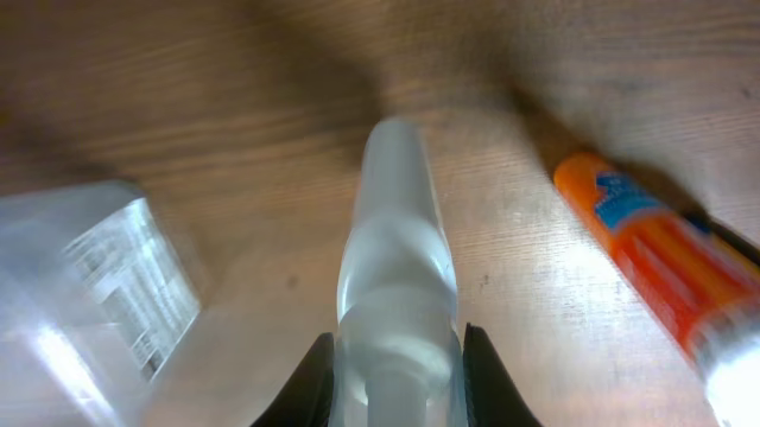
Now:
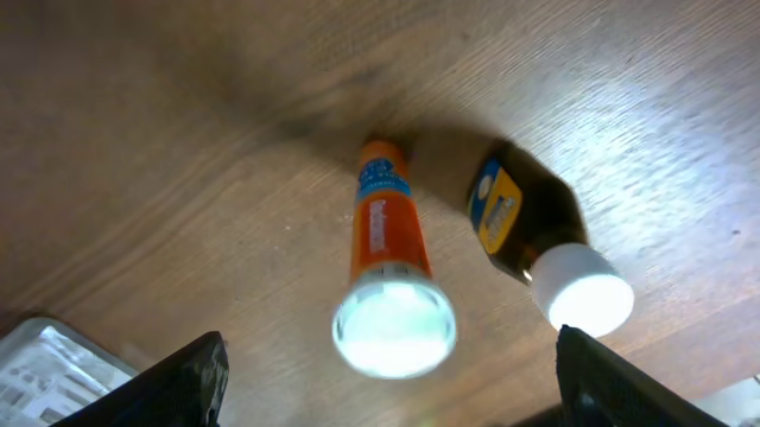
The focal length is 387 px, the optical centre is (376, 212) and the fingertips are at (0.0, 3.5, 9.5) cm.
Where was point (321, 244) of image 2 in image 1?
[467, 226]
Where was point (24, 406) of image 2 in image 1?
[102, 275]
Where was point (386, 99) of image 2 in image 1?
[629, 117]
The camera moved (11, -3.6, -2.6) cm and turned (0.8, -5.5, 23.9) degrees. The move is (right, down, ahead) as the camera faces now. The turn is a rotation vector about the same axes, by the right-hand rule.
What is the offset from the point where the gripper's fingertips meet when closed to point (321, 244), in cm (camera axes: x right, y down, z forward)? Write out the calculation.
In image 1: (467, 226)
Lens distortion: small
Without the rotation = (467, 226) rotated by (-0.8, 5.5, -23.9) degrees = (505, 185)
Parallax in x = 505 - 321 = 184 px
Pixels from centre = 505 - 376 = 129 px
Depth = (focal length · move right - pixels from centre · move ahead) / parallax = (387 · 11 - 129 · (-2.6)) / 184 = (4257 - (-335.4)) / 184 = 4592.4 / 184 = 25.0 cm
Right of the camera = (x - centre x) · depth / focal length = (321 - 376) · 25.0 / 387 = -3.6 cm
Down from the camera = (y - centre y) · depth / focal length = (244 - 212) · 25.0 / 387 = 2.1 cm
Offset = (right, down, depth) - fingertips = (-3.6, 2.1, 25.0) - (0.0, 3.5, 9.5) = (-3.6, -1.4, 15.5) cm
Would the fingertips close on that exact spot? no
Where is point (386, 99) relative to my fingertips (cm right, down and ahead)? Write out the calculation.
In image 1: (629, 117)
Lens distortion: small
Without the rotation = (629, 117) rotated by (-0.8, 5.5, -23.9) degrees = (618, 9)
Parallax in x = 618 - 386 = 232 px
Pixels from centre = 618 - 376 = 242 px
Depth = (focal length · move right - pixels from centre · move ahead) / parallax = (387 · 11 - 242 · (-2.6)) / 232 = (4257 - (-629.2)) / 232 = 4886.2 / 232 = 21.1 cm
Right of the camera = (x - centre x) · depth / focal length = (386 - 376) · 21.1 / 387 = 0.5 cm
Down from the camera = (y - centre y) · depth / focal length = (99 - 212) · 21.1 / 387 = -6.2 cm
Offset = (right, down, depth) - fingertips = (0.5, -6.2, 21.1) - (0.0, 3.5, 9.5) = (0.5, -9.7, 11.6) cm
Would the fingertips close on that exact spot? no
